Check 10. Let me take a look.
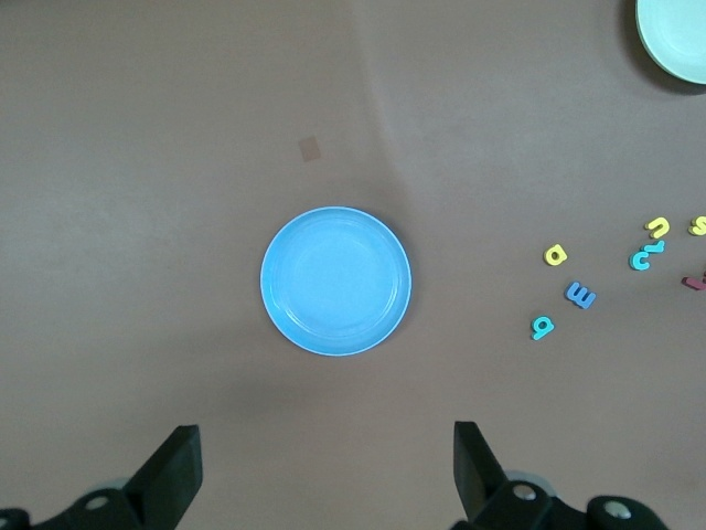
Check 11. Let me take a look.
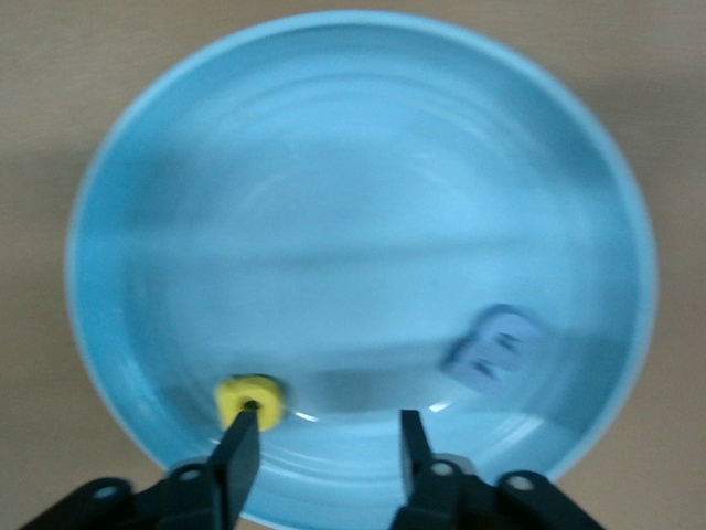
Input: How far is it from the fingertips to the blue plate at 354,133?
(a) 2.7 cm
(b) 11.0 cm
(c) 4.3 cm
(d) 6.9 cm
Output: (b)
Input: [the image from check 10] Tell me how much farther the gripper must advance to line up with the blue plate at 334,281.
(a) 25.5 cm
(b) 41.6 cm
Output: (b)
